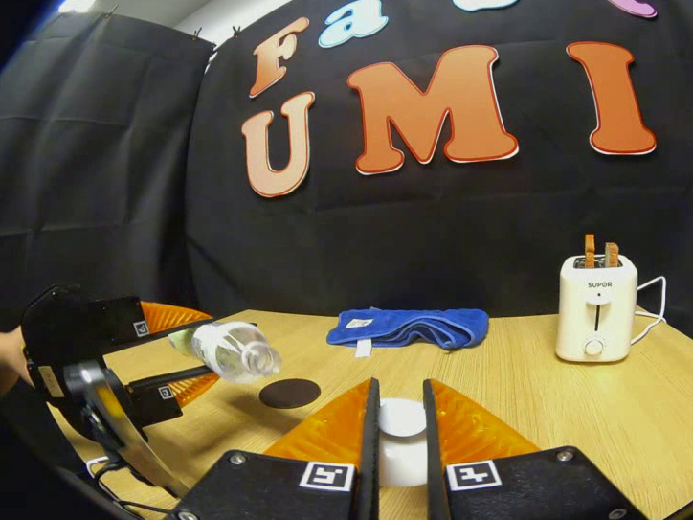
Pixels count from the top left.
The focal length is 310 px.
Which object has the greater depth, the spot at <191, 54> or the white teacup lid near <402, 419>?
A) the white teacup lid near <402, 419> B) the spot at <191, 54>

B

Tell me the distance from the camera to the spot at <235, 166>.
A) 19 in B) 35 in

B

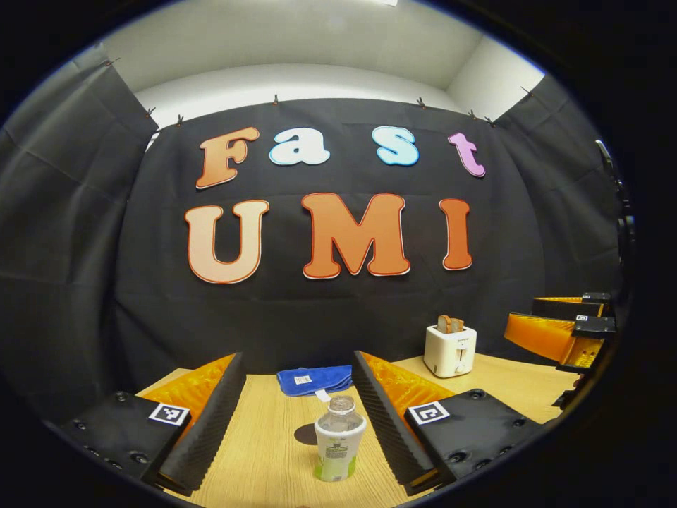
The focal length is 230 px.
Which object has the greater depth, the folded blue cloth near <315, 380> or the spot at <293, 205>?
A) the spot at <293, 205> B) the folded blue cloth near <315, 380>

A

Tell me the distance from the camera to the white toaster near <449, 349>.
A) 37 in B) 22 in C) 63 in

B

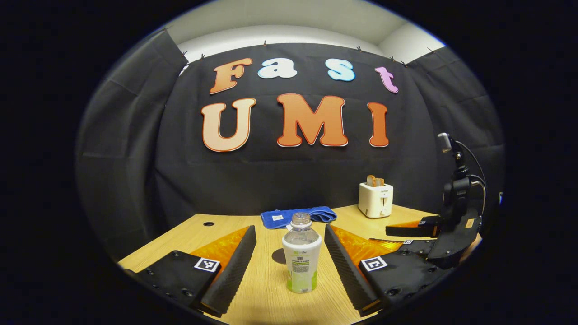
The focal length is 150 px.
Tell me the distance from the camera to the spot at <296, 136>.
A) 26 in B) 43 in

A

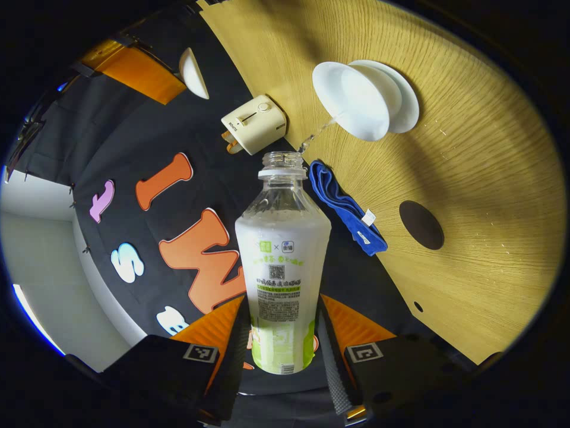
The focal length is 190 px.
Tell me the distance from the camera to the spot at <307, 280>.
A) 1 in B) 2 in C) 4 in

C

